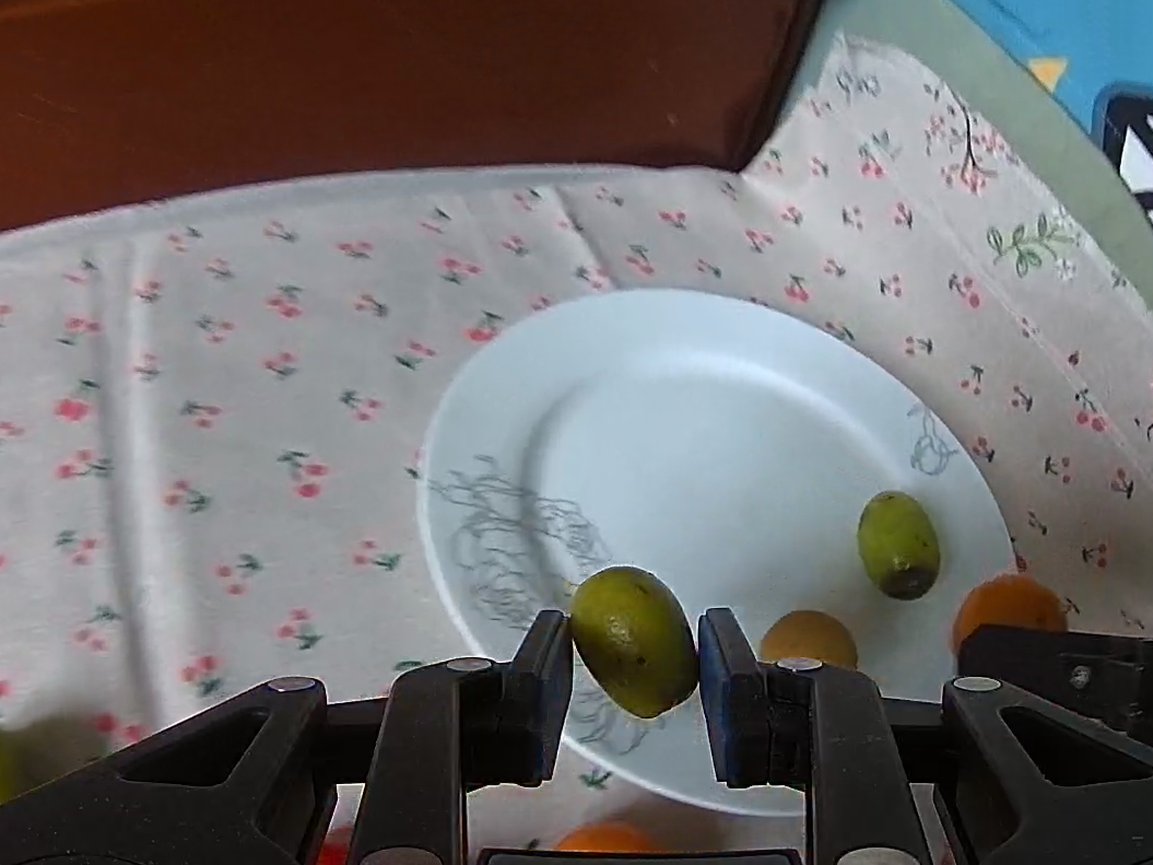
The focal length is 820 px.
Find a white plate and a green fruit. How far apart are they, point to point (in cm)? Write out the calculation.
White plate: at (716, 444), depth ≈ 28.7 cm
Green fruit: at (625, 622), depth ≈ 14.0 cm
Difference in the image plane ≈ 4.1 cm
Depth difference = 28.7 - 14.0 = 14.7 cm
Distance = √(difference in the image plane² + depth difference²) = √(4.1² + 14.7²) = 15.3 cm
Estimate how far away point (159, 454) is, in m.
0.224
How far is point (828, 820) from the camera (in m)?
0.068
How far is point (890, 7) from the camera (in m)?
0.347
